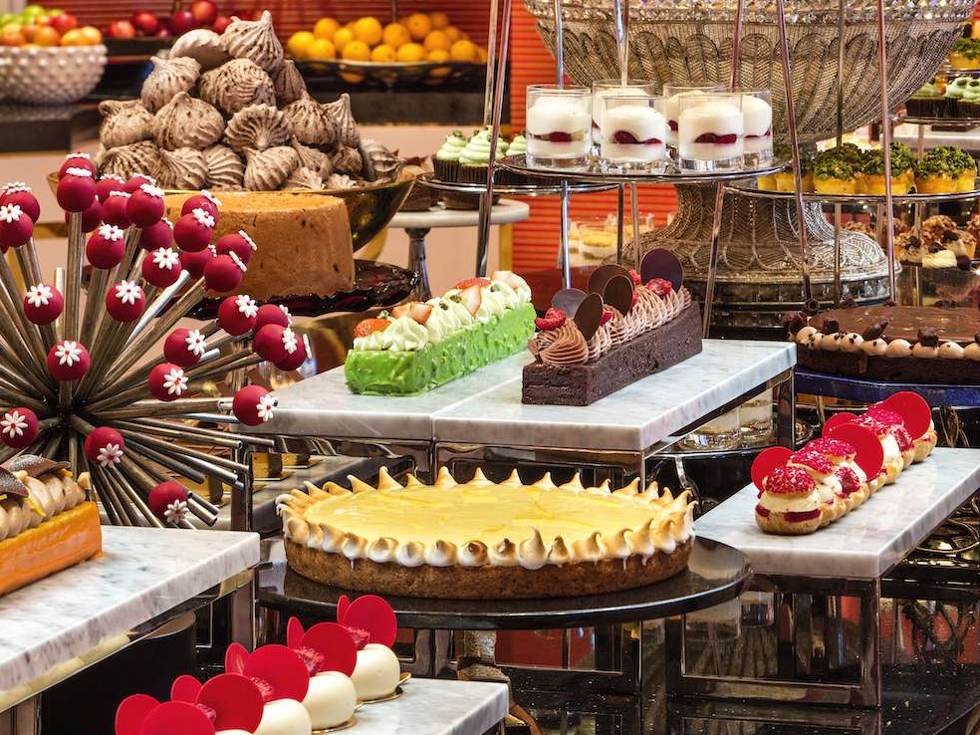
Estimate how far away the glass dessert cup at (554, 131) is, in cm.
365.2
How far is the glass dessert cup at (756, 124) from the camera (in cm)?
369.9
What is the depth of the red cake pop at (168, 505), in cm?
248.8
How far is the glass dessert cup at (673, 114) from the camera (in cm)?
375.4
